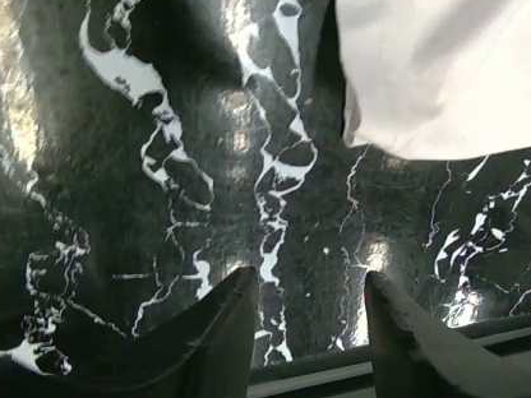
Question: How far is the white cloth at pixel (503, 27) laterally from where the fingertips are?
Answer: 3.2 inches right

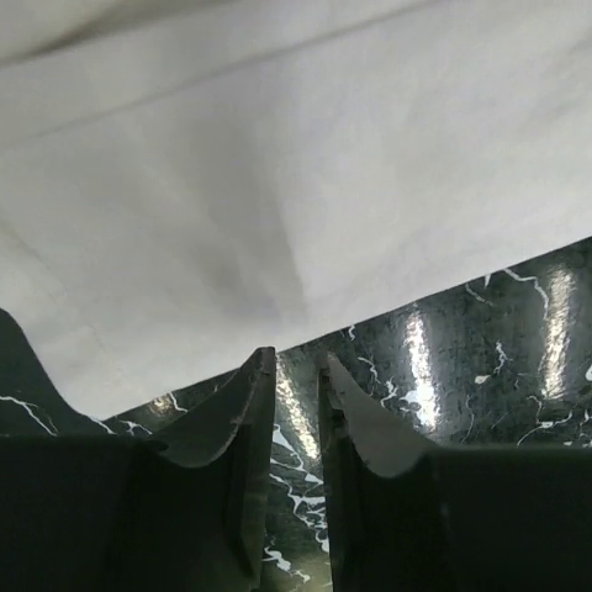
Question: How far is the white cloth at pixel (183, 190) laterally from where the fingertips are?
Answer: 1.4 inches left

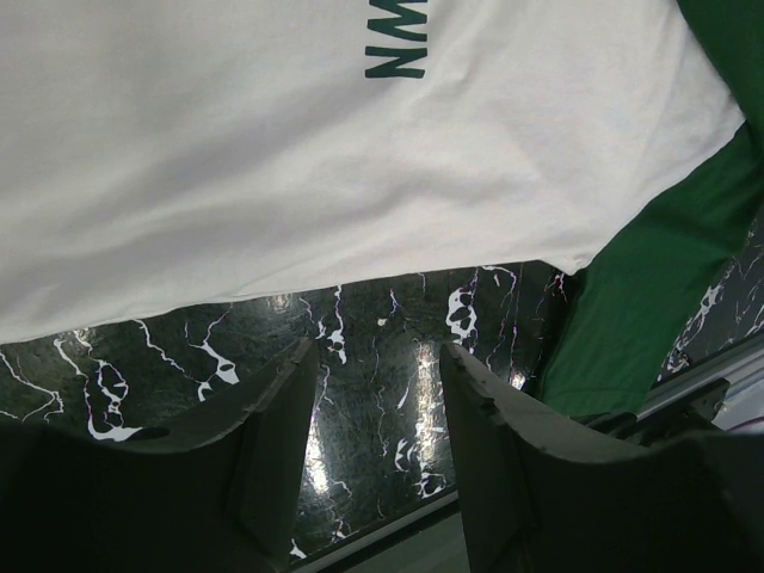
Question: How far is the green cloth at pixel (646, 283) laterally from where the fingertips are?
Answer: 9.3 inches right

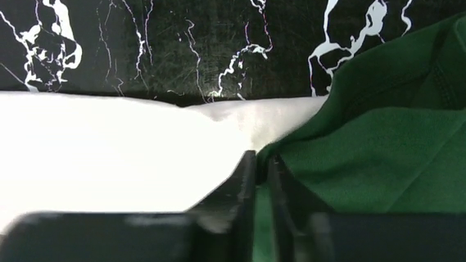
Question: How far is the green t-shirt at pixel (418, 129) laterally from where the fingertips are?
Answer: 3.4 inches right

